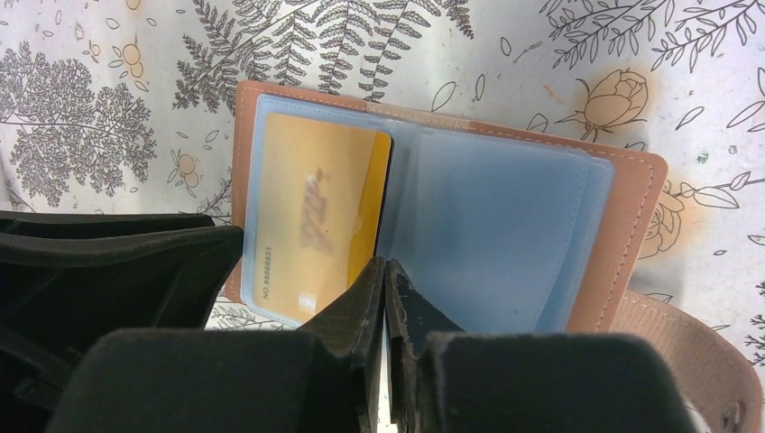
1. Compute the position of the yellow card relative to the camera in mm. Axis convention: x right, y up, z backward.
(-23, 24, -147)
